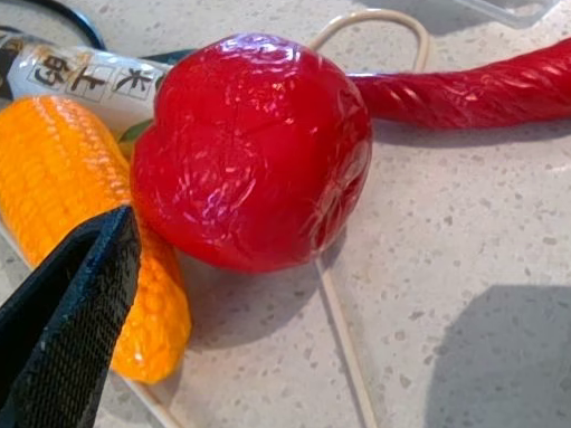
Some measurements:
The red toy tomato near (x=253, y=150) is at a depth of 8.3 inches.
Edge to edge, the red toy tomato near (x=253, y=150) spans 2.7 inches.
